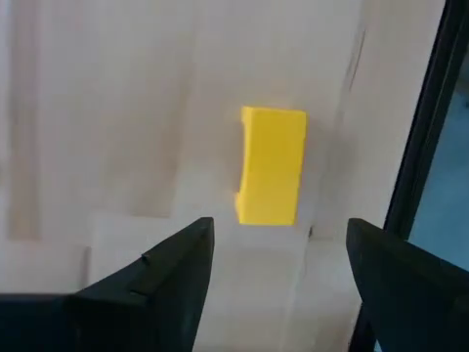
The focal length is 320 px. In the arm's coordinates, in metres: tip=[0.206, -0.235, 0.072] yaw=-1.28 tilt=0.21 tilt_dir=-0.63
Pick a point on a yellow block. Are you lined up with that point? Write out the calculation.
Yellow block: at (272, 166)
Where the gripper would land: (256, 189)
Offset right in the image: about 0.009 m
Offset up in the image: about 0.012 m
Image right, in the arm's axes = (cos(yaw), sin(yaw)) = (cos(-1.28), sin(-1.28)) = (0.287, -0.958)
Image up, in the arm's axes = (-sin(yaw), cos(yaw)) = (0.958, 0.287)
Move = offset right * image right + offset up * image up = 0.009 * (0.287, -0.958) + 0.012 * (0.958, 0.287) = (0.014, -0.005) m
Goal = tip + move = (0.206, -0.235) + (0.014, -0.005) = (0.220, -0.240) m
Length of the move = sqrt(0.014^2 + (-0.005)^2) = 0.015 m
Lined up (within 0.02 m)? 0.015 < 0.02, so yes
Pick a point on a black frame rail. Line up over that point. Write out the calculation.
Black frame rail: at (431, 147)
Where the gripper would land: (256, 189)
Offset right in the image: about 0.124 m
Offset up in the image: about 0.017 m
Image right, in the arm's axes = (cos(yaw), sin(yaw)) = (cos(-1.28), sin(-1.28)) = (0.287, -0.958)
Image up, in the arm's axes = (-sin(yaw), cos(yaw)) = (0.958, 0.287)
Move = offset right * image right + offset up * image up = 0.124 * (0.287, -0.958) + 0.017 * (0.958, 0.287) = (0.052, -0.114) m
Goal = tip + move = (0.206, -0.235) + (0.052, -0.114) = (0.258, -0.349) m
Length of the move = sqrt(0.052^2 + (-0.114)^2) = 0.125 m
Lined up before moving (within 0.02 m)? 0.125 >= 0.02, so no
